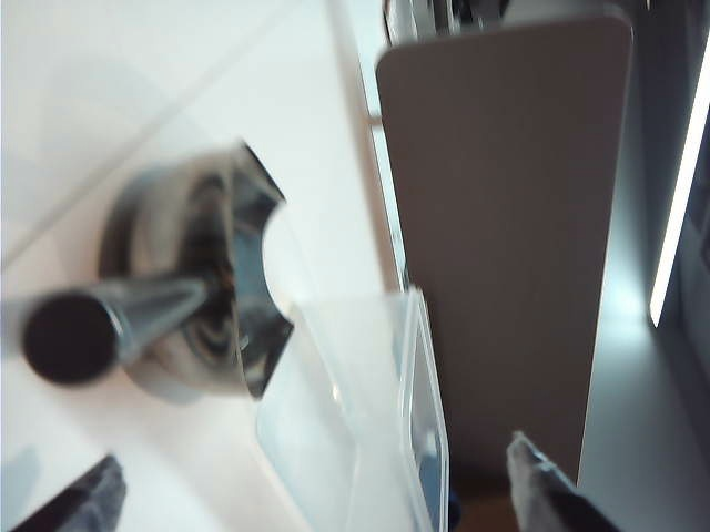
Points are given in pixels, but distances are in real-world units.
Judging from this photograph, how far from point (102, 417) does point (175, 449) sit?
0.197 ft

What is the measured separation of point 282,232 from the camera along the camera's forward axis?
0.408m

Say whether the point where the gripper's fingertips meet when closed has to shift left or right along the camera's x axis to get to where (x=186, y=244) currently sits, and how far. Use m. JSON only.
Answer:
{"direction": "left", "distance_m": 0.061}

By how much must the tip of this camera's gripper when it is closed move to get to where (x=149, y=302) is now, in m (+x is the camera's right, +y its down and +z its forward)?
(-0.046, -0.029, 0.034)

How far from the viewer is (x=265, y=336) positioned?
0.296 metres

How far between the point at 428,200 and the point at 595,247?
26.6 cm

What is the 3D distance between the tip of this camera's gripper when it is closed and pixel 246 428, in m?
0.263

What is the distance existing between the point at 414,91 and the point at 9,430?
626mm

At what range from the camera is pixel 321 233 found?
50.4 centimetres

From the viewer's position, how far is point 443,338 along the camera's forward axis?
0.960 m

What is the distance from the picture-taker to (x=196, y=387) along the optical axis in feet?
0.750

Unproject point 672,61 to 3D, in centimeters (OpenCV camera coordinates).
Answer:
(250.6, -167.7, 410.4)

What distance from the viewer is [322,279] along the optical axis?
1.652 feet

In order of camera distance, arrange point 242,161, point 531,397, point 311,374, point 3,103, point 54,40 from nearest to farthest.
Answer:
point 3,103 → point 54,40 → point 242,161 → point 311,374 → point 531,397

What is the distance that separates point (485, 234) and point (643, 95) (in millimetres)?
4239

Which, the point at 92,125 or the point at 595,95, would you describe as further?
the point at 595,95

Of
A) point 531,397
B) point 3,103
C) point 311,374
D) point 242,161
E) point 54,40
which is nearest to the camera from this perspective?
point 3,103

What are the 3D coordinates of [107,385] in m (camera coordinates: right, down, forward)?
(-0.110, 0.050, 0.216)

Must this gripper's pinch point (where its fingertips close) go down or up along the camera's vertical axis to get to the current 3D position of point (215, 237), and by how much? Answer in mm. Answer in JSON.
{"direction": "up", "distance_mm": 50}

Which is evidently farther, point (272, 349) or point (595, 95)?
point (595, 95)

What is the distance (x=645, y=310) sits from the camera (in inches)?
161.30

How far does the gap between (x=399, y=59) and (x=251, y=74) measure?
1.176ft

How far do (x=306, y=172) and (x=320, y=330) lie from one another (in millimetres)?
148

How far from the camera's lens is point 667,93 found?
416.1 cm

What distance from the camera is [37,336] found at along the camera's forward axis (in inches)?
3.84

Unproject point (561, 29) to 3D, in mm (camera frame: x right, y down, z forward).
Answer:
(238, -288, 611)
